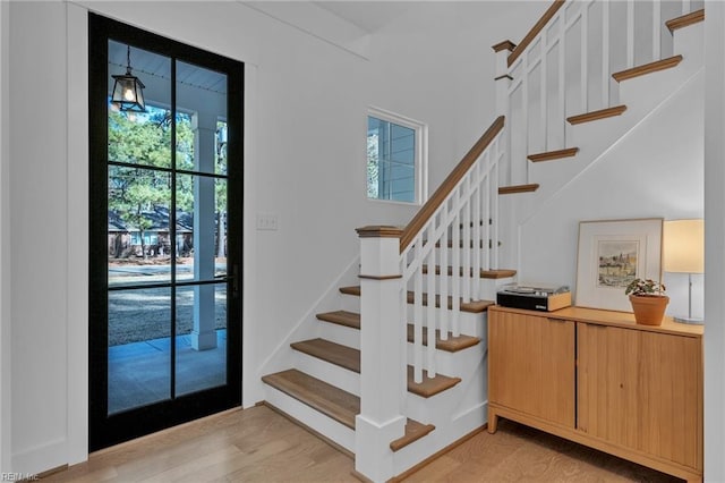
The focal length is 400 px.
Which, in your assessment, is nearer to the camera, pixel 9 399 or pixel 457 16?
pixel 9 399

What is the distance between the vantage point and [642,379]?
177 cm

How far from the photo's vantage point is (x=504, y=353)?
221 cm

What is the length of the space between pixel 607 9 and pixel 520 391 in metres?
2.15

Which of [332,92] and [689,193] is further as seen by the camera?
[332,92]

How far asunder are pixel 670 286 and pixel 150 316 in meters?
2.77

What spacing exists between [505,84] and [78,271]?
8.90 ft

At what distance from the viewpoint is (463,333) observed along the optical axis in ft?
7.62

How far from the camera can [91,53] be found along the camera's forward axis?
2.04 meters

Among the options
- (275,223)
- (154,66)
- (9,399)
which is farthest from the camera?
(275,223)

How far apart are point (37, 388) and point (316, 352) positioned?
143 cm

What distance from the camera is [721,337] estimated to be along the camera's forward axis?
0.57 meters

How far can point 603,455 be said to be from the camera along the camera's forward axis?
2.05 metres

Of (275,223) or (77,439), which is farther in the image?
(275,223)

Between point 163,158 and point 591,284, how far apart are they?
2527 mm

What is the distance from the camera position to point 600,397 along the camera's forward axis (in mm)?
1893

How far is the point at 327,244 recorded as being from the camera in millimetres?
3082

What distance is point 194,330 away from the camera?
246cm

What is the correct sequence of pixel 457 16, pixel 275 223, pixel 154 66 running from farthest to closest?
1. pixel 457 16
2. pixel 275 223
3. pixel 154 66

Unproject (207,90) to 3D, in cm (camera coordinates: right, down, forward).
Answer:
(-96, -94, 250)

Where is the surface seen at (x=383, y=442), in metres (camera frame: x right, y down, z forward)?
(0.09, 0.89, 1.79)

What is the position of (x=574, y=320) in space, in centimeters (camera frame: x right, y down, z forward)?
(104, 39, 197)

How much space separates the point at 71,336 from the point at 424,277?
83.5 inches
